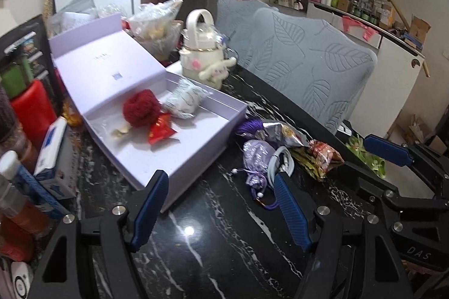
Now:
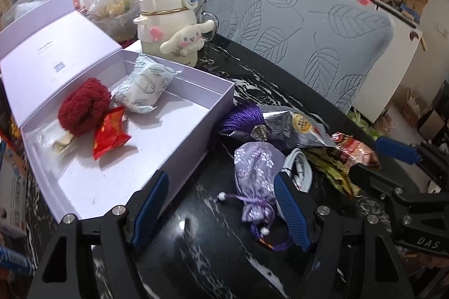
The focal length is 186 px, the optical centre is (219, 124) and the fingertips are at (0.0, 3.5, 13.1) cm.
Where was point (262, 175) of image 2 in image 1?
[260, 158]
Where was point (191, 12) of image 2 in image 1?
[221, 51]
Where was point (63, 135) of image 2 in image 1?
[122, 126]
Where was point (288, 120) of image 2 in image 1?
[279, 129]
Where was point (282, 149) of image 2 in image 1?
[275, 147]
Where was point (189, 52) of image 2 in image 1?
[217, 79]
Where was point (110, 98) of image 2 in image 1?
[160, 105]
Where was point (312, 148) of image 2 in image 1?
[295, 148]
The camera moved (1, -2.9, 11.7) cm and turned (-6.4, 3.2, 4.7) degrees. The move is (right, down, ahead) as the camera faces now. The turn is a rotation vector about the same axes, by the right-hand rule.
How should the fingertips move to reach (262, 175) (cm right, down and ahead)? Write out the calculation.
In image 1: (260, 158)
Lens distortion: small
Without the rotation = (260, 158) rotated by (6.4, -3.2, -4.7) degrees = (251, 134)
Disparity in y = 134 - 175 = -41 px
Pixels from centre = 134 - 124 = 10 px
Depth = (focal length · move down - pixels from centre · move ahead) / disparity = (186 · (-2.9) - 10 · 11.7) / (-41) = (-539.4 - 117) / (-41) = -656.4 / (-41) = 16.0 cm
Right of the camera ≈ 3.9 cm
Down from the camera ≈ 4.7 cm
Offset = (right, down, depth) - fingertips = (3.9, 4.7, 16.0) - (0.0, 3.5, 13.1) = (3.9, 1.2, 2.9) cm
Between the fingers? no
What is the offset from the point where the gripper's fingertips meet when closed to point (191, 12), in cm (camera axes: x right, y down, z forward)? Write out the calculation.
In image 1: (221, 51)
Lens distortion: too large to triangulate
Depth ≈ 23.8 cm
Right of the camera ≈ -4.1 cm
Down from the camera ≈ -16.6 cm
Offset = (right, down, depth) - fingertips = (-4.1, -16.6, 23.8) - (0.0, 3.5, 13.1) = (-4.1, -20.1, 10.7) cm
Between the fingers? no
